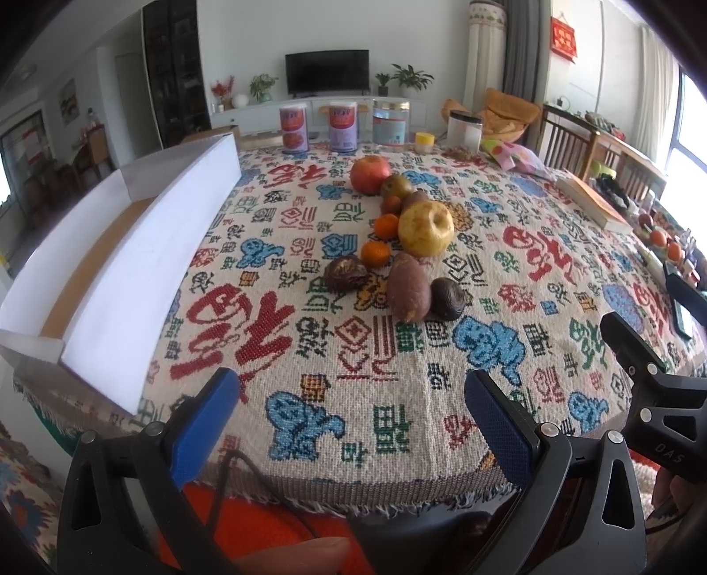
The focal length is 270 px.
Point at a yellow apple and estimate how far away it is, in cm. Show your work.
Position in the image: (425, 229)
Edge pixels: (426, 199), (426, 258)
Apparent size = 258 − 199 = 59 px
Physical size ≈ 6.3 cm
Distance from the camera = focal length × physical size / apparent size = 270 × 6.3 / 59 = 28.8 cm
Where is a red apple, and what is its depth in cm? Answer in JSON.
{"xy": [370, 174], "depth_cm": 37.8}
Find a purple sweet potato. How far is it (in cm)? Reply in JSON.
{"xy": [408, 293], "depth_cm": 21.8}
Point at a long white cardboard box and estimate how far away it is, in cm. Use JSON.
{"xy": [132, 265], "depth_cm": 19.0}
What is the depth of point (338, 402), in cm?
19.3
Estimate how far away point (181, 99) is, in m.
2.08
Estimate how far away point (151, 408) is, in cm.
17.8
